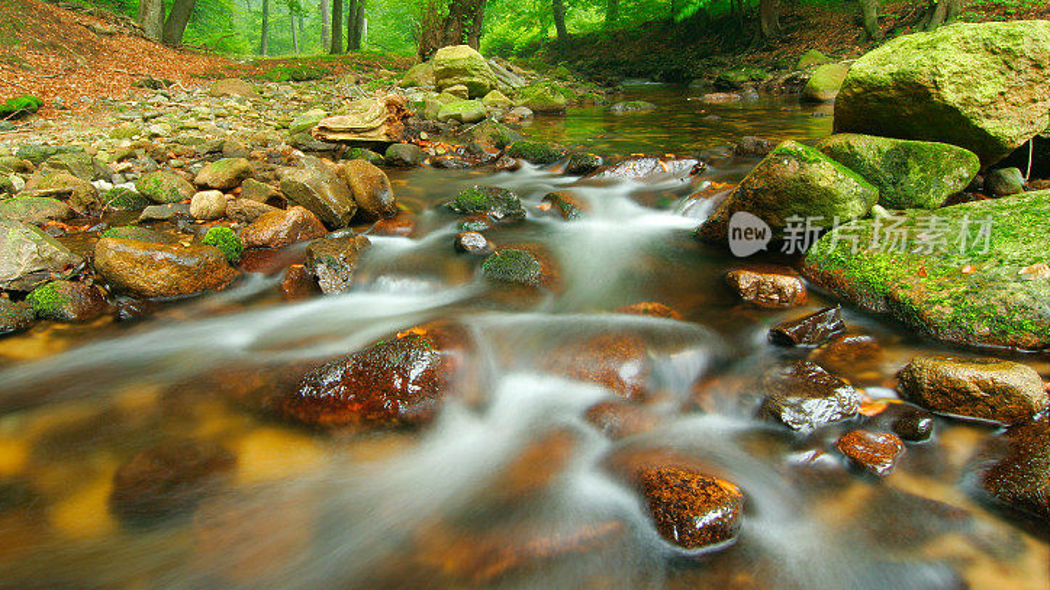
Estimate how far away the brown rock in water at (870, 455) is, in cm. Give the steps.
Edges: (837, 440), (894, 469)
Real span ≈ 27.5 cm
Span in the image = √((894 - 837)² + (469 - 440)²) = 64 px
Focal length ≈ 530 px
Distance = focal length × real span / span in the image = 530 × 27.5 / 64 = 227.7 cm
